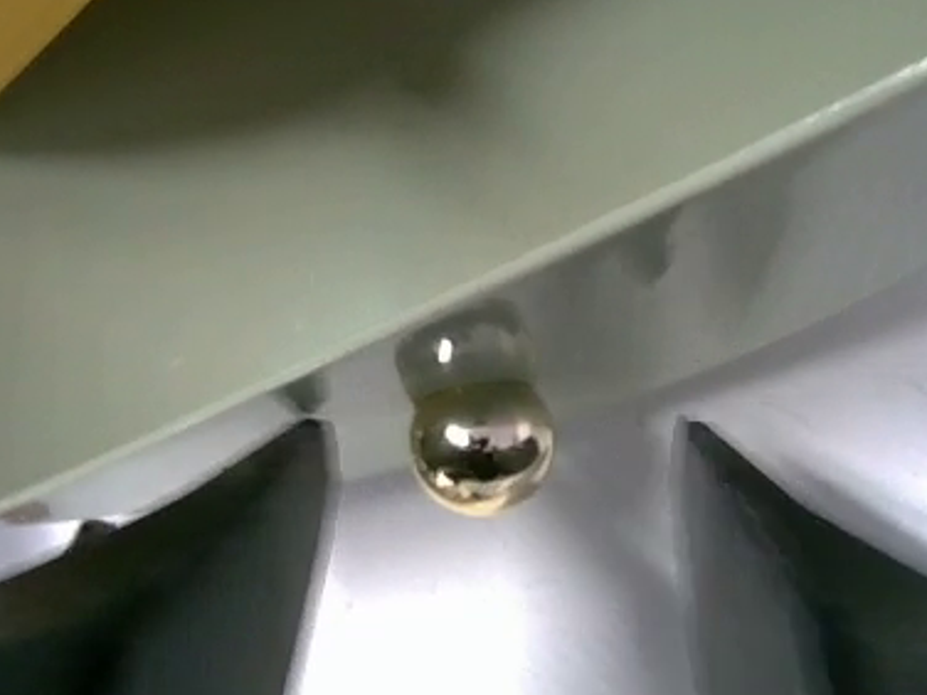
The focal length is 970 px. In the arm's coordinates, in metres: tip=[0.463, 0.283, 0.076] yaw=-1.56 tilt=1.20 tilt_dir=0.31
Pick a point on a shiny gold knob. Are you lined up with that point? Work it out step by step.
Shiny gold knob: at (479, 442)
Going straight down, the gripper lands at: (502, 445)
Offset right in the image ≈ 0.001 m
Offset up in the image ≈ 0.000 m
Image right, in the arm's axes = (cos(yaw), sin(yaw)) = (cos(-1.56), sin(-1.56)) = (0.011, -1.000)
Image up, in the arm's axes = (-sin(yaw), cos(yaw)) = (1.000, 0.011)
Move = offset right × image right + offset up × image up = 0.001 × (0.011, -1.000) + 0.000 × (1.000, 0.011) = (0.000, -0.001) m
Goal = tip + move = (0.463, 0.283) + (0.000, -0.001) = (0.463, 0.282) m
Length of the move = √(0.000² + (-0.001)²) = 0.001 m
Lined up (within 0.02 m)? 0.001 < 0.02, so yes
